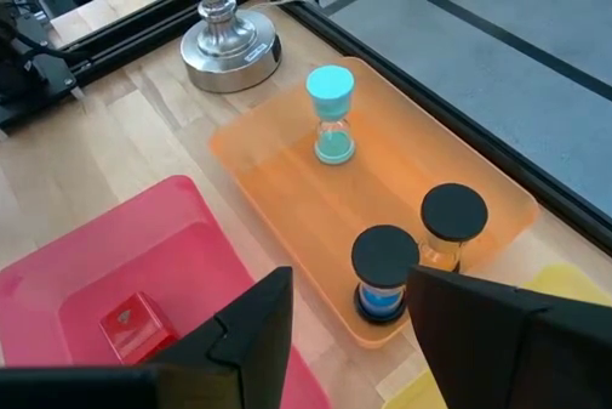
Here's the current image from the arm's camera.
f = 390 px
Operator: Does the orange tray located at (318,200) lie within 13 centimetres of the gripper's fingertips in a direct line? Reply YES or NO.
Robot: NO
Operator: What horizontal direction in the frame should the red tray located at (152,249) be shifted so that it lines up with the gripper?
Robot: right
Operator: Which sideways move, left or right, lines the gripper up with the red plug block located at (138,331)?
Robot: left
